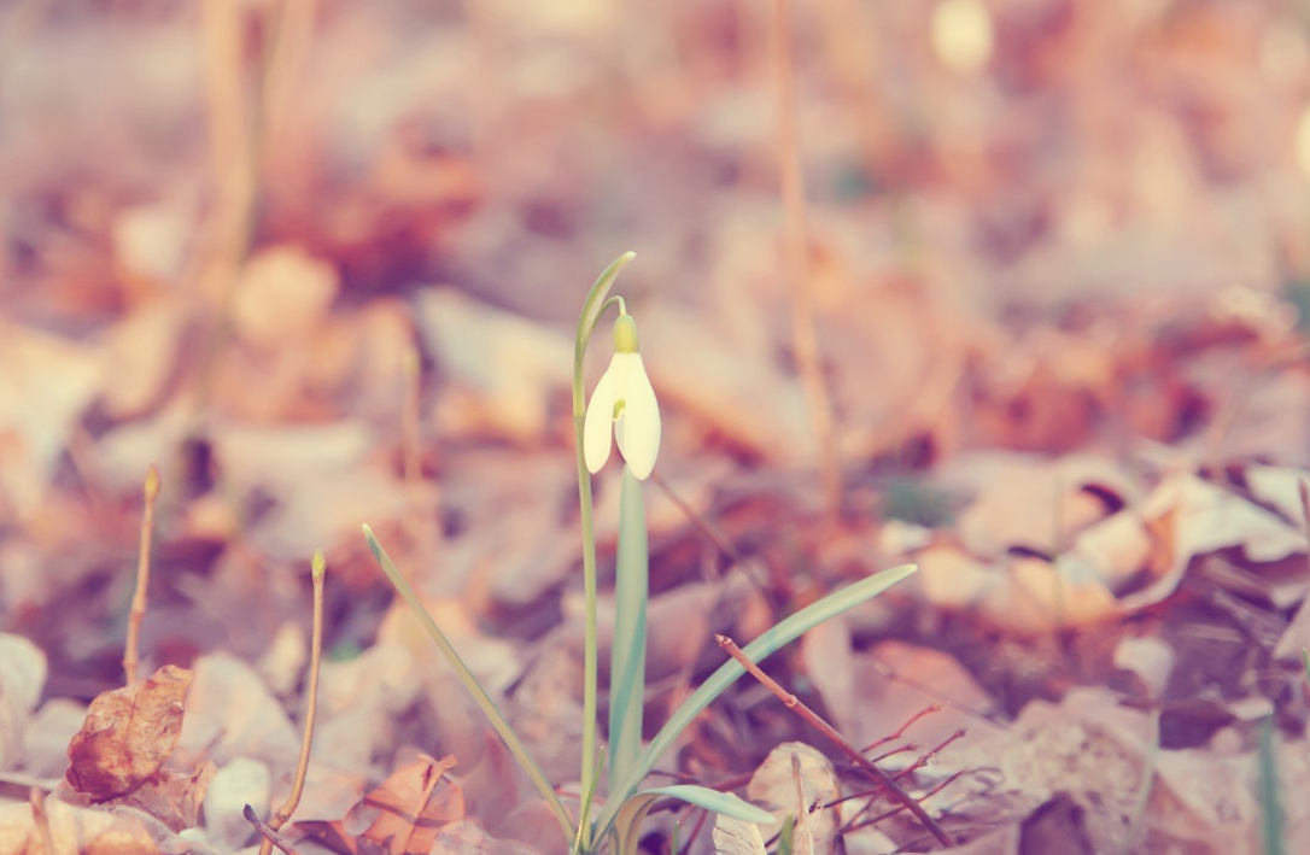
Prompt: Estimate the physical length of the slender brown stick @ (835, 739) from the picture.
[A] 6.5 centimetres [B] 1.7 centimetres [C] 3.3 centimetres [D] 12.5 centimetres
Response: [A] 6.5 centimetres

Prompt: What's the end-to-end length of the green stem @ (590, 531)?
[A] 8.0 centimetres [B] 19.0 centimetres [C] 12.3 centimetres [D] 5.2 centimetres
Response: [C] 12.3 centimetres

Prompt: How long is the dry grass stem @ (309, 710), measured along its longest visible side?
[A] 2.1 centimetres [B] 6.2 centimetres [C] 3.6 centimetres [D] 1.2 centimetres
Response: [B] 6.2 centimetres

